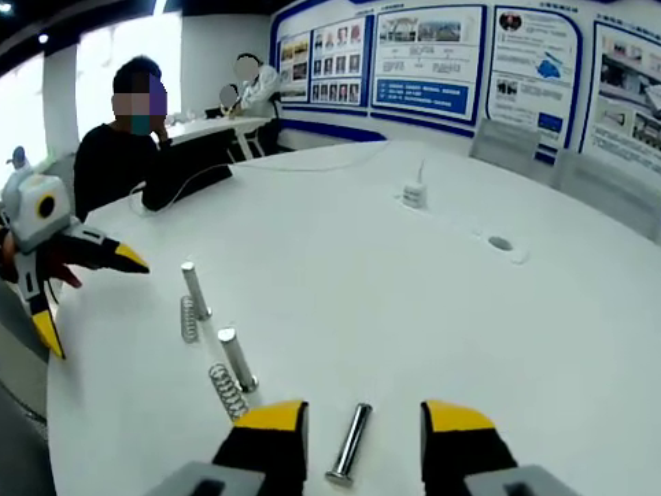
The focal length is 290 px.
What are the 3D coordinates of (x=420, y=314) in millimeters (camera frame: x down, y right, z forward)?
(63, 85, 260)

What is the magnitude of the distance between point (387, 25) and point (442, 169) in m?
2.42

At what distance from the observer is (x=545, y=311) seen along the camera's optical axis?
25.0cm

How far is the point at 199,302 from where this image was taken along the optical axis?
248 millimetres

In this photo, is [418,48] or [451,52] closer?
[451,52]

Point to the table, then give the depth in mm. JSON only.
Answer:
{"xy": [582, 339], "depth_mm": 208}

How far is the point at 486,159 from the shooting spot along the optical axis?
1686 mm

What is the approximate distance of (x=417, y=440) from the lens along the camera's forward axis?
0.15 m

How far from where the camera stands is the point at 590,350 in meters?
0.19

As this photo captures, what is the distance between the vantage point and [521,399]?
166 millimetres

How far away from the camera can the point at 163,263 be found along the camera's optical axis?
342 millimetres

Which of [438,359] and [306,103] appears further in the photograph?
[306,103]

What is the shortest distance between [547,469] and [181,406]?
271 mm

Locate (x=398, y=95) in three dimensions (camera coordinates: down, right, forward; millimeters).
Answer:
(-1448, 592, 2393)

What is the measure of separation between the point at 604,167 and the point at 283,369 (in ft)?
3.38

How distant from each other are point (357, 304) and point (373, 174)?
44.8 centimetres

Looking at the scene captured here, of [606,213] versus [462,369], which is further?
[606,213]

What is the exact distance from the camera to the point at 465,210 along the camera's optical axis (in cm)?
48.6
